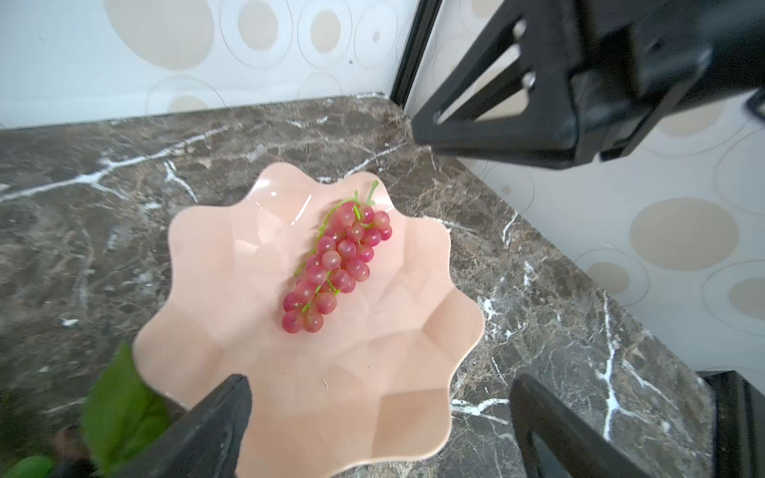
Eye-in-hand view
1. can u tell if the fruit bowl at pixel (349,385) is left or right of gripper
Going by the photo, left.
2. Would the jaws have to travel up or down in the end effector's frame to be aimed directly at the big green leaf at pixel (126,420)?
You'd move down.
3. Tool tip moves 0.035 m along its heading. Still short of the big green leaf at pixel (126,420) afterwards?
no
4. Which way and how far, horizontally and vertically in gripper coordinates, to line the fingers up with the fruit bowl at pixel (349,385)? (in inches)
Shift 0.9 in left and 4.2 in down.
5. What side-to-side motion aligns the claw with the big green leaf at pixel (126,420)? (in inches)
Probably 4.7 in left.
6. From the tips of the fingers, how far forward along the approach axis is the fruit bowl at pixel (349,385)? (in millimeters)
About 81 mm along the axis.
